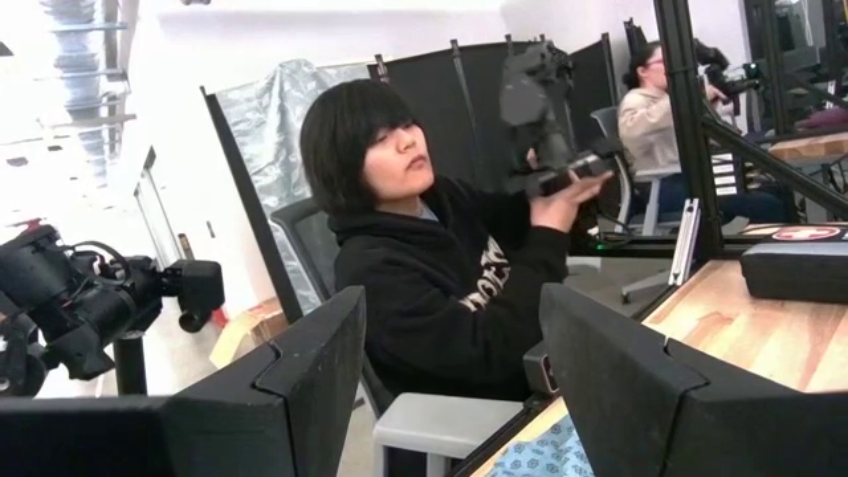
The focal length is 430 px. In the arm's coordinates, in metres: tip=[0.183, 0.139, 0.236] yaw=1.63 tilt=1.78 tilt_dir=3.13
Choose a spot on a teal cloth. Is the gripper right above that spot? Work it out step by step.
Teal cloth: pixel (551, 456)
Where the gripper would land: below the picture
Offset right in the picture ≈ 0.038 m
Offset up in the picture ≈ 0.237 m
Picture right, in the arm's axes = (cos(yaw), sin(yaw)) = (cos(1.63), sin(1.63)) = (-0.059, 0.998)
Picture up, in the arm's axes = (-sin(yaw), cos(yaw)) = (-0.998, -0.059)
Move = offset right * picture right + offset up * picture up = 0.038 * (-0.059, 0.998) + 0.237 * (-0.998, -0.059) = (-0.239, 0.024) m
Goal = tip + move = (0.183, 0.139) + (-0.239, 0.024) = (-0.056, 0.163) m
Length of the move = sqrt((-0.239)^2 + 0.024^2) = 0.240 m
Lined up (within 0.02 m)? 0.240 >= 0.02, so no
